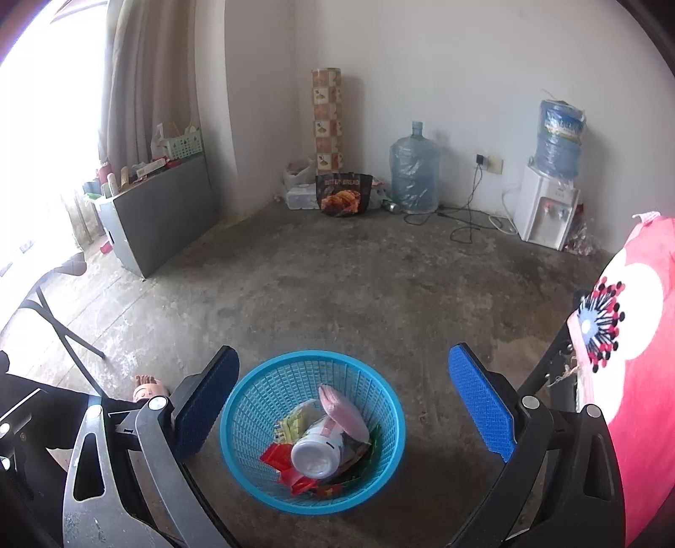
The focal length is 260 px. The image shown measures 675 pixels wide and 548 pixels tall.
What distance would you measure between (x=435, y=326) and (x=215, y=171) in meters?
1.36

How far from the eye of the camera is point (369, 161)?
148.1cm

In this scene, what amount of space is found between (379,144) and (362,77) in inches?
17.54

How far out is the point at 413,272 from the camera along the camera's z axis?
2.947ft

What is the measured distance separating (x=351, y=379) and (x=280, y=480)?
207 mm

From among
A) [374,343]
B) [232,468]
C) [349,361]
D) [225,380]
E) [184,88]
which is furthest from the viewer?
[184,88]

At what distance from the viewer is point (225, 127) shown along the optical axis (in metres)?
1.08

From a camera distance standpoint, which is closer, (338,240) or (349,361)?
(349,361)

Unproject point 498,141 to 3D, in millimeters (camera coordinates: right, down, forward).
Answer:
(829, -734, 1073)

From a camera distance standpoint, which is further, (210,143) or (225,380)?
(210,143)

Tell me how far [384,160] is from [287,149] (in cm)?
62.0

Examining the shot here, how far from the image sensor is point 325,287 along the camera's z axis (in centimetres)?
85.2

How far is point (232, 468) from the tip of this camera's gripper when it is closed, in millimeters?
268

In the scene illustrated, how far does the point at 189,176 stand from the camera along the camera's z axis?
1.04 metres

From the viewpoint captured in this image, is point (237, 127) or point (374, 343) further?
point (237, 127)

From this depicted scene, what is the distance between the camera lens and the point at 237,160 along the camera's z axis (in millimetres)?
1193

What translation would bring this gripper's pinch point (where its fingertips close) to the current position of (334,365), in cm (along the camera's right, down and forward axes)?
(-1.7, 9.9, 26.0)

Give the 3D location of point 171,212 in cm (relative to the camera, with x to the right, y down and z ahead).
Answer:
(-81.7, -30.9, 100.3)

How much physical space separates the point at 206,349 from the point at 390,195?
1.18 m

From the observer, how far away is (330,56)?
116.2 cm

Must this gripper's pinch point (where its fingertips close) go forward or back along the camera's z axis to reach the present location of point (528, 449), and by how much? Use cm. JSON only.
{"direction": "back", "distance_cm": 8.3}

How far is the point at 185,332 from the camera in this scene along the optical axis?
0.70 meters

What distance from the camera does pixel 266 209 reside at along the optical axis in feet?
4.67

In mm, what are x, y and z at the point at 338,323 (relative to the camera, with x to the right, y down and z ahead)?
(-15, 128, 724)

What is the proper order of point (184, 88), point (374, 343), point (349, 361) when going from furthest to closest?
1. point (184, 88)
2. point (374, 343)
3. point (349, 361)

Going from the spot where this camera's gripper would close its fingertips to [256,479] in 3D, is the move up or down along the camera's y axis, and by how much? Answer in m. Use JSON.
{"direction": "down", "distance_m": 0.232}

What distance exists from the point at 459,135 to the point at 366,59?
702mm
